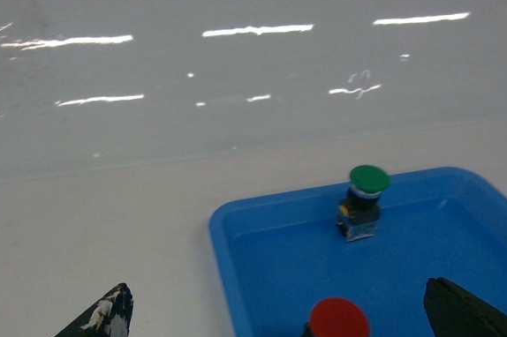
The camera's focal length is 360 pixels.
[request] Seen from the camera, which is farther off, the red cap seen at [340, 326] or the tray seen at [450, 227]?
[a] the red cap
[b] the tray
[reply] b
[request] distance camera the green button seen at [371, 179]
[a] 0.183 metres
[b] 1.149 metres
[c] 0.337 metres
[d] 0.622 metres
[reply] c
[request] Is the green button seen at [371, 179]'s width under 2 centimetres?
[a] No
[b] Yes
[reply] a
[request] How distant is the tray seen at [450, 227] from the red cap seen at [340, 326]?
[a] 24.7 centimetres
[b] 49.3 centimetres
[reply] a
